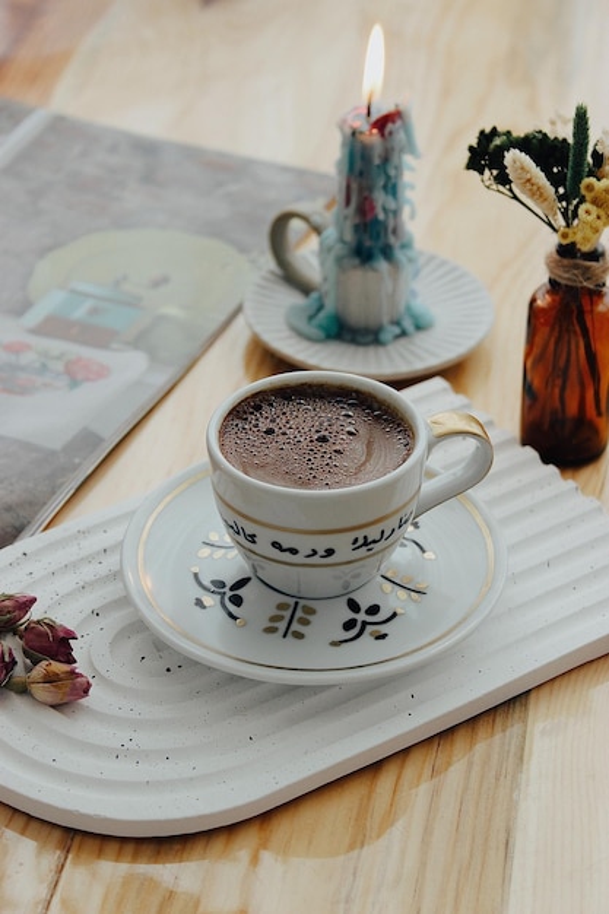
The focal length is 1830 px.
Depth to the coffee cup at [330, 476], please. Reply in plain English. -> It's about 0.560 m away.
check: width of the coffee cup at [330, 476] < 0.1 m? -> Yes
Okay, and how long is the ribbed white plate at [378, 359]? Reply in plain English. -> close to 0.096 m
